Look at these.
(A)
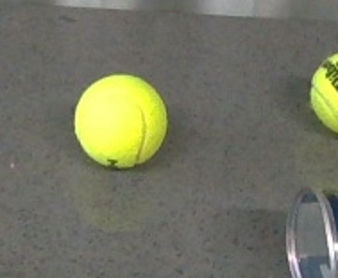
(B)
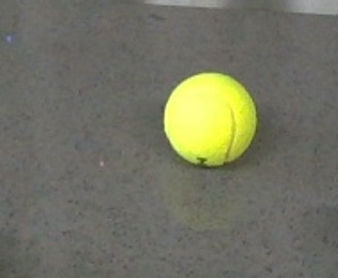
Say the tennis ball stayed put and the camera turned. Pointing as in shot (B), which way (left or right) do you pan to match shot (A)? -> right
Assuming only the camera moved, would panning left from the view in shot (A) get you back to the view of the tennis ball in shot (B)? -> yes
